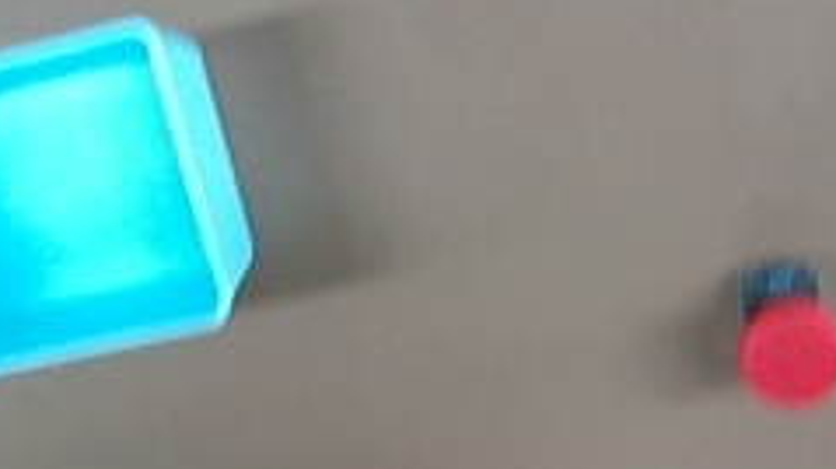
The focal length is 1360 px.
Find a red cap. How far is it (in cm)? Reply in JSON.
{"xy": [799, 355], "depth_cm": 47.1}
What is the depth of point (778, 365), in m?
0.47
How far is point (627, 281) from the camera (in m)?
0.54
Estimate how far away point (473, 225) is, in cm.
54.1
